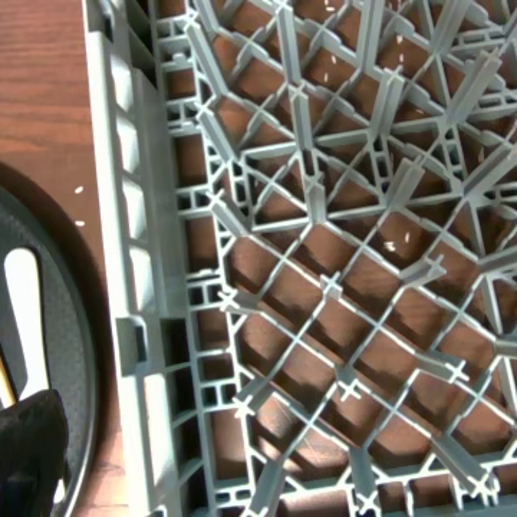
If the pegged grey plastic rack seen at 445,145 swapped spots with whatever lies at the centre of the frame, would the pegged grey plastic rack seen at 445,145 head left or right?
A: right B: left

B: left

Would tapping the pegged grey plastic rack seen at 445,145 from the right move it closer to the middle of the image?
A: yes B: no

A: yes

